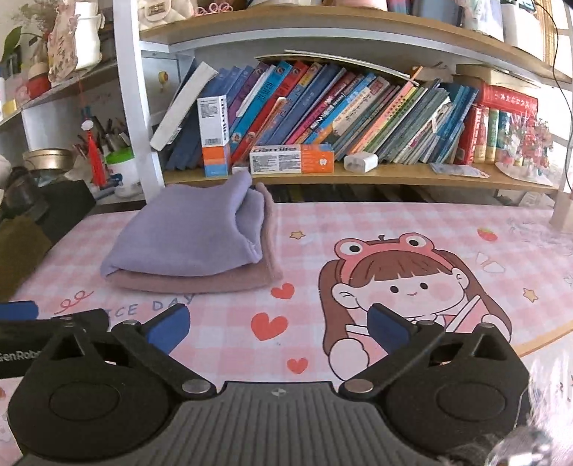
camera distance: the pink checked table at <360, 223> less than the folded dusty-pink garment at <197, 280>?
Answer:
no
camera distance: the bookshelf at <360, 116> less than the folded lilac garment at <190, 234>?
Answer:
no
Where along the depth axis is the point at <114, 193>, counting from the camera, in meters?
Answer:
About 0.516 m from the camera.
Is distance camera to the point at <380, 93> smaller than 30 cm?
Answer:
no
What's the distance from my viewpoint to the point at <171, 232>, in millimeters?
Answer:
I'd say 284 mm.
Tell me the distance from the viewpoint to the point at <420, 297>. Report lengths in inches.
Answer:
About 9.9 in.
